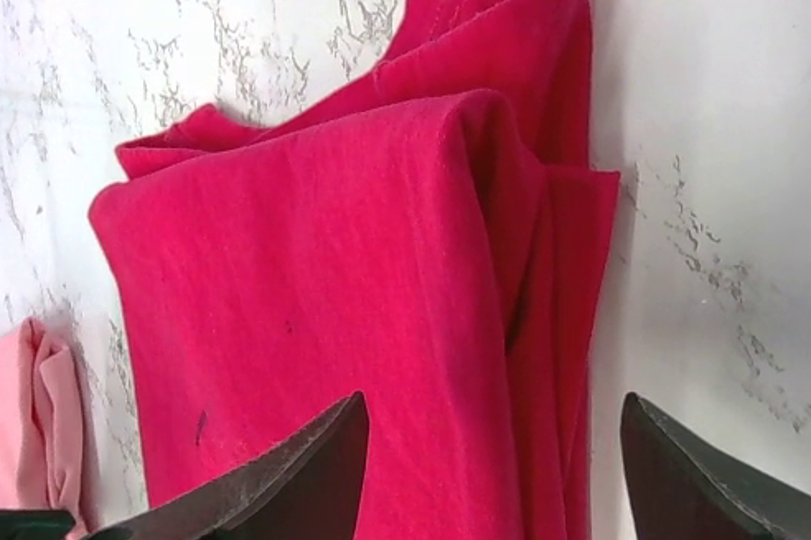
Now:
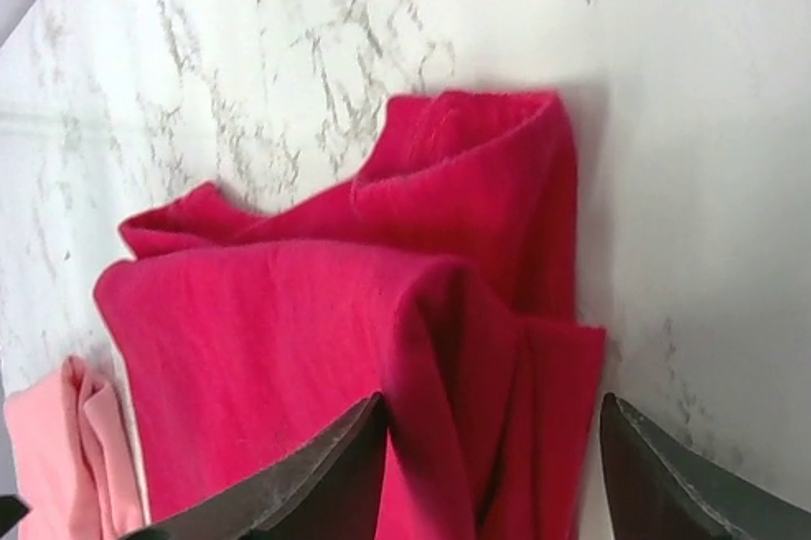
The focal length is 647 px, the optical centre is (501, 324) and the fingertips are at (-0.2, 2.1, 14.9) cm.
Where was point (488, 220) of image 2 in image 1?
[515, 71]
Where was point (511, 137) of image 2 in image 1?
out of view
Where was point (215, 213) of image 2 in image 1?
[217, 130]
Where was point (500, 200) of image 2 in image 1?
[527, 49]
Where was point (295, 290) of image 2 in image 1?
[317, 167]
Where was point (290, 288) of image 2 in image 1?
[312, 167]
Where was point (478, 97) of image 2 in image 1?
out of view
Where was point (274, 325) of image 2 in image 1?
[290, 211]
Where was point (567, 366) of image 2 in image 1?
[585, 212]
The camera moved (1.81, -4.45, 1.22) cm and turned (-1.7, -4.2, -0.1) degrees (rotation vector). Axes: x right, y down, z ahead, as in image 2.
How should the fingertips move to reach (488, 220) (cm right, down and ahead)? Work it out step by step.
Match in image 1: (515, 71)
Lens distortion: small
Without the rotation = (515, 71) rotated by (1.7, 4.2, 0.1) degrees = (564, 48)
Parallax in y = 48 − 220 = -172 px
Pixels from centre = 48 − 324 = -276 px
Depth = (focal length × move down − pixels from centre × move ahead) / parallax = (647 × (-4.45) − (-276) × 1.22) / (-172) = (-2879.15 − (-336.72)) / (-172) = -2542.43 / (-172) = 14.8 cm
Right of the camera = (x − centre x) × depth / focal length = (488 − 501) × 14.8 / 647 = -0.3 cm
Down from the camera = (y − centre y) × depth / focal length = (220 − 324) × 14.8 / 647 = -2.4 cm
From the fingertips = (right, down, depth) − fingertips = (-0.3, -2.4, 14.8) − (-0.2, 2.1, 14.9) = (-0.1, -4.5, -0.1) cm
Between the fingers? no
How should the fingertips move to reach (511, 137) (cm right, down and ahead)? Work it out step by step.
Match in image 1: out of view, so can't triangulate
Depth ≈ 13.8 cm
Right of the camera = (x − centre x) × depth / focal length = (511 − 501) × 13.8 / 647 = 0.2 cm
Down from the camera = (y − centre y) × depth / focal length = (137 − 324) × 13.8 / 647 = -4.0 cm
From the fingertips = (right, down, depth) − fingertips = (0.2, -4.0, 13.8) − (-0.2, 2.1, 14.9) = (0.4, -6.1, -1.1) cm
Between the fingers? no
